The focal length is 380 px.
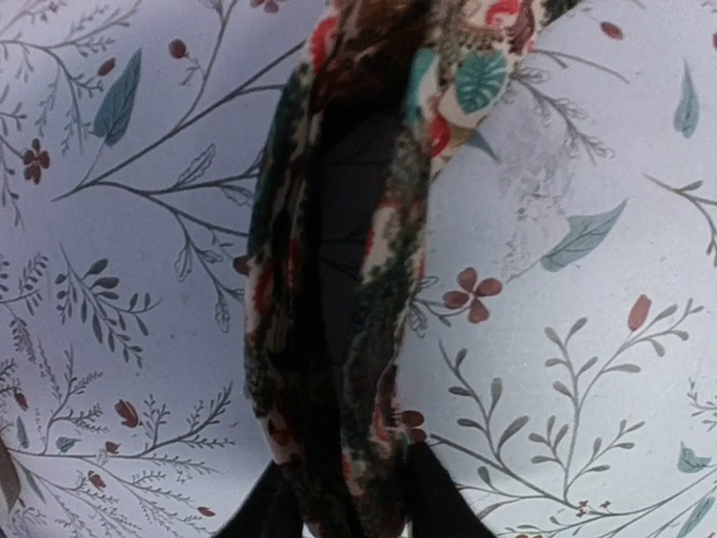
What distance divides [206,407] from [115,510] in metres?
0.099

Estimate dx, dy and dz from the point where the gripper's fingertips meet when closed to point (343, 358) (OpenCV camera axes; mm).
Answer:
(-4, -25, 11)

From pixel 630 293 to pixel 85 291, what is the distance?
7.04 inches

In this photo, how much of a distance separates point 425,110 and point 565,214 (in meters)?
0.054

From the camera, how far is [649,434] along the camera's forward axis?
0.096m

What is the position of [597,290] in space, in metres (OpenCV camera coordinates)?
(0.068, 0.008, 0.093)

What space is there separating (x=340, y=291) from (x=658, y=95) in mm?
113

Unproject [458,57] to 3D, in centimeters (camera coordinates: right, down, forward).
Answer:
(2.3, -4.6, 7.6)

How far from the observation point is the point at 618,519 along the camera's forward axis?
0.334 ft

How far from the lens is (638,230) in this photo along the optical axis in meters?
0.089

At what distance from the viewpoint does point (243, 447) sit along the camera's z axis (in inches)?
4.49

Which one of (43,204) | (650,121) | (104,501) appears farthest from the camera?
(104,501)

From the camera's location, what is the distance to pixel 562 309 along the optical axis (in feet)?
0.312

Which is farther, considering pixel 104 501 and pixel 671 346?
pixel 104 501

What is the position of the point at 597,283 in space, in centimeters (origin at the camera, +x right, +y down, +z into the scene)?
(6.8, 0.6, 9.3)

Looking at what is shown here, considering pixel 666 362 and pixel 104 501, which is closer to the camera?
pixel 666 362

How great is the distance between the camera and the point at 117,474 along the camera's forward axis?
0.417ft

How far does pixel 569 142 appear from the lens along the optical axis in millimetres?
88

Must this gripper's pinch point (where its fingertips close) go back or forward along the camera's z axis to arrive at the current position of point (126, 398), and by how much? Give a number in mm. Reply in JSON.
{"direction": "forward", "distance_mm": 25}

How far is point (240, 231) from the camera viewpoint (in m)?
0.103

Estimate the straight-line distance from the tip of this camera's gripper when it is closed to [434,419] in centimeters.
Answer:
2.6

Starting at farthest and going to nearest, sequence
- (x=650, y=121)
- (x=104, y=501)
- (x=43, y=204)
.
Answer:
1. (x=104, y=501)
2. (x=43, y=204)
3. (x=650, y=121)

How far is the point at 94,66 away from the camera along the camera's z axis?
0.102m

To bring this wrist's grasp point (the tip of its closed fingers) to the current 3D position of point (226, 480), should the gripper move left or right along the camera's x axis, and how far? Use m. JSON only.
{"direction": "left", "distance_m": 0.047}

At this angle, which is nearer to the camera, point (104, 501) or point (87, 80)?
point (87, 80)

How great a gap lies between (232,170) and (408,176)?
58 mm
